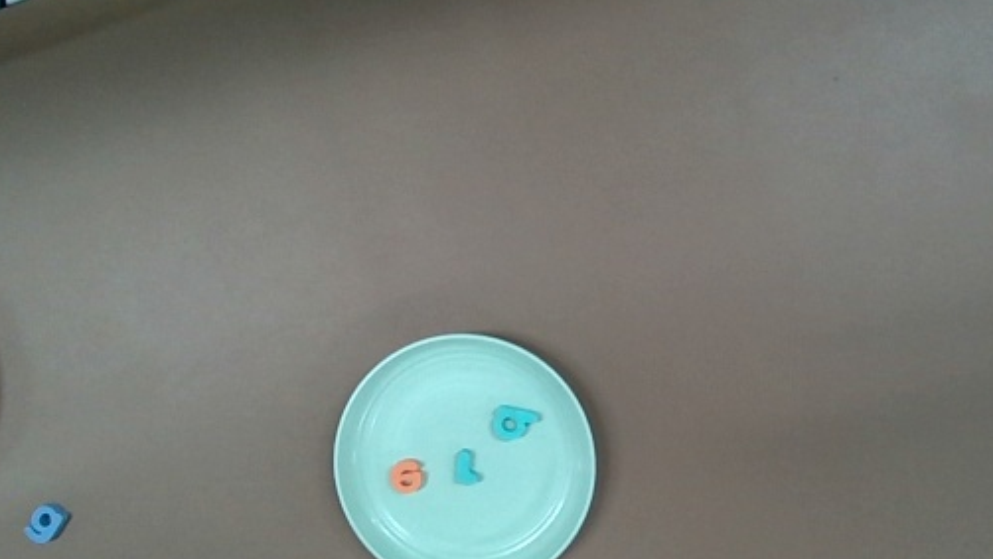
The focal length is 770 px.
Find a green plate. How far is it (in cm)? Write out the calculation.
Position in the image: (476, 546)
Endpoints: (334, 464), (597, 464)
Apparent size = 597 - 334 = 263 px
Physical size: about 20.1 cm
Distance from the camera = focal length * physical size / apparent size = 770 * 20.1 / 263 = 58.8 cm
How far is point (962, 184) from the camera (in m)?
0.56
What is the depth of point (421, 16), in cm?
57.9
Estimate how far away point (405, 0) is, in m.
0.58
